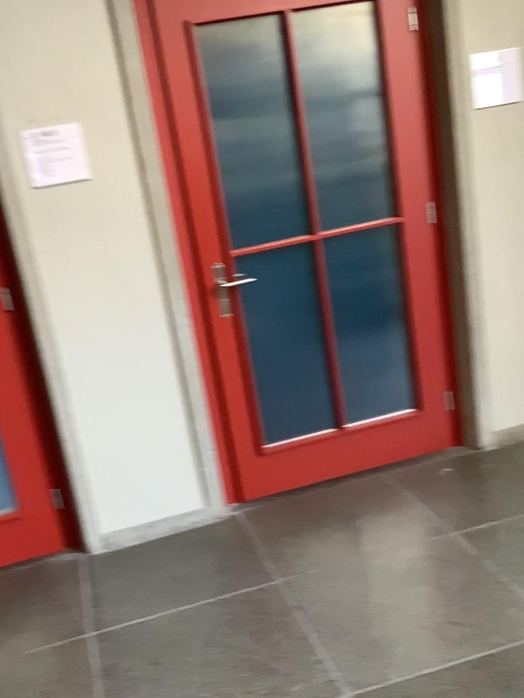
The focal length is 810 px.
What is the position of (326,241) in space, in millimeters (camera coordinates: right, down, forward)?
(273, -459, 3479)

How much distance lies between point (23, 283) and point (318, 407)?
1381mm

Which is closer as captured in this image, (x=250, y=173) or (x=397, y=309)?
(x=250, y=173)

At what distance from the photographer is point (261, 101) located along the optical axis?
3290mm

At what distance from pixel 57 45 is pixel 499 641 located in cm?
251

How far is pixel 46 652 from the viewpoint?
2.66 metres

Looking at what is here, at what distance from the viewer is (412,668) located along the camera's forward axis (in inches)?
91.9

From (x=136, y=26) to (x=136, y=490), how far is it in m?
1.84

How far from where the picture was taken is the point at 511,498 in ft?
10.7

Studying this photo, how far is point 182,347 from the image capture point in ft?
10.8

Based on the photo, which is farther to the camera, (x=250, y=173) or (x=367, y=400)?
(x=367, y=400)

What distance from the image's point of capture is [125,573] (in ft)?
10.2

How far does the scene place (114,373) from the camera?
324cm

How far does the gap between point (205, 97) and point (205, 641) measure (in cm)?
203

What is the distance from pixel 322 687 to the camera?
2.31 meters

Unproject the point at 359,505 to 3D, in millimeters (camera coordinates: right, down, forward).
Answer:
(413, 663, 3393)

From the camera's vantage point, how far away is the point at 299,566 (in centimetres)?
299

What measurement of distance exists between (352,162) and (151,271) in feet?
3.42

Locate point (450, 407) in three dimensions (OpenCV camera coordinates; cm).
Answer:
(88, 27, 378)

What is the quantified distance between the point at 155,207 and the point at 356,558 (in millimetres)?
1546
